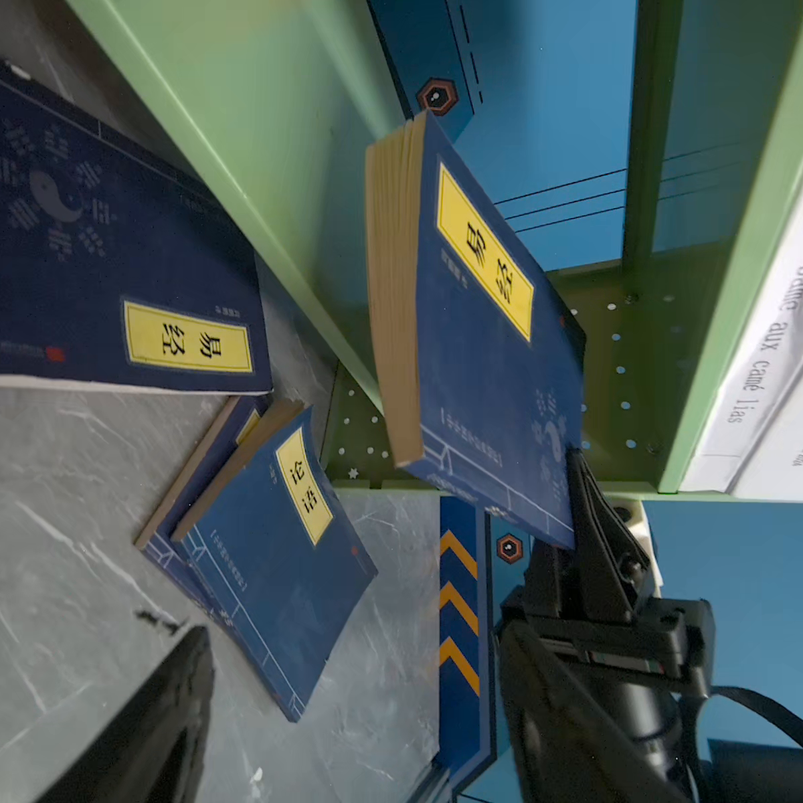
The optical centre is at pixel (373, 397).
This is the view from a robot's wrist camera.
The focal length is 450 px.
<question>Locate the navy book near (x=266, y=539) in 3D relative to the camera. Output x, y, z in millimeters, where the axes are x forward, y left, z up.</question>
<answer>(316, 65, -96)</answer>
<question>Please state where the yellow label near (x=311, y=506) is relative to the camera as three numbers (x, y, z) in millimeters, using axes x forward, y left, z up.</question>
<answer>(367, 39, -86)</answer>
